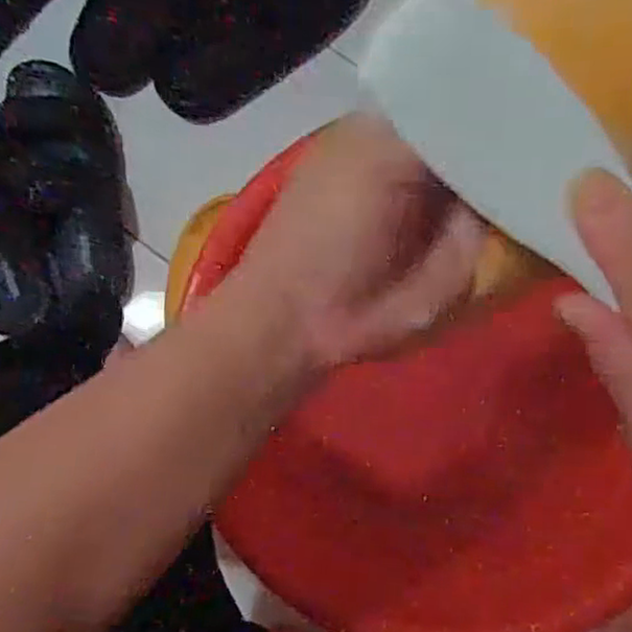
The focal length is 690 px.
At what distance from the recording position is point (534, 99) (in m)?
0.189

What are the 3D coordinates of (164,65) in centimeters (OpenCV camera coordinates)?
(-17.1, -28.1, 80.3)

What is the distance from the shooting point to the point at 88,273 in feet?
2.524

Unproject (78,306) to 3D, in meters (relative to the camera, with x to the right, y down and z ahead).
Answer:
(-0.260, -0.009, 0.763)

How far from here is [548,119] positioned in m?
0.190

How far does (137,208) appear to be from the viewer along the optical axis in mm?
783

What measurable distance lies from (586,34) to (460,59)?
0.146 feet

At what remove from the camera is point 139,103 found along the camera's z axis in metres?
0.800

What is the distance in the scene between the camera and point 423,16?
183 mm

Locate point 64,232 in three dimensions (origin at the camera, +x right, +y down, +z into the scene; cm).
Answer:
(-28.1, -9.1, 78.1)

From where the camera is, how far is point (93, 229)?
2.577 feet

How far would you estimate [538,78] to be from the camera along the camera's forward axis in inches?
7.36

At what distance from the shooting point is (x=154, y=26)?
0.799 m
